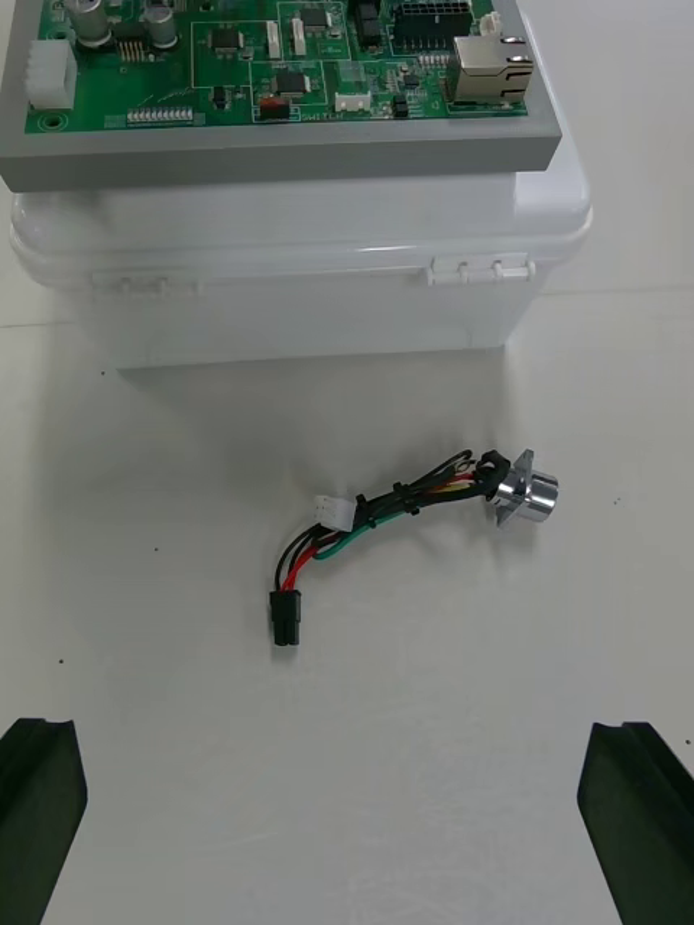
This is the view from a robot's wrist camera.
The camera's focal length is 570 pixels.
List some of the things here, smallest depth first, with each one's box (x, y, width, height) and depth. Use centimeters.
green circuit board: [26, 0, 500, 133]; 20.0 cm
white plastic box: [12, 107, 579, 262]; 24.7 cm
wire harness with connector: [270, 449, 288, 197]; 28.2 cm

